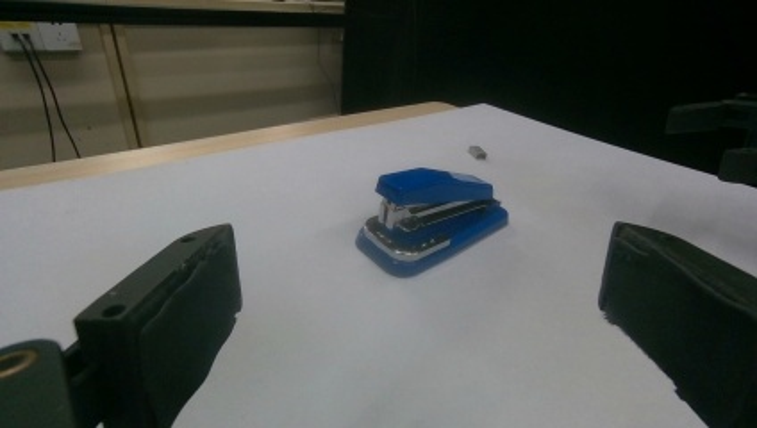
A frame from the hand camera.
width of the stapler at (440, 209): 7 cm.
